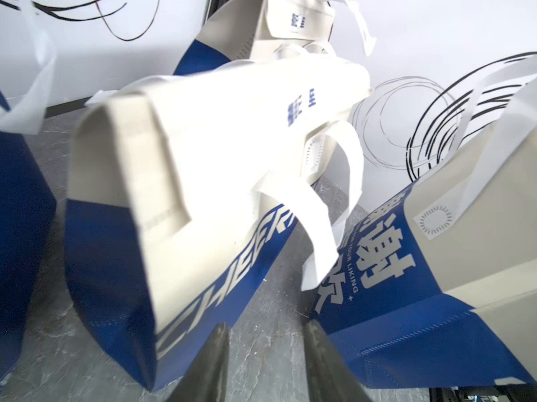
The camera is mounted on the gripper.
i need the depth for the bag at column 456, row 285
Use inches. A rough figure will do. 7
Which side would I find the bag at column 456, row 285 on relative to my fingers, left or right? right
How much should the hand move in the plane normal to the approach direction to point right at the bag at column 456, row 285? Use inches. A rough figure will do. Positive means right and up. (6, -2)
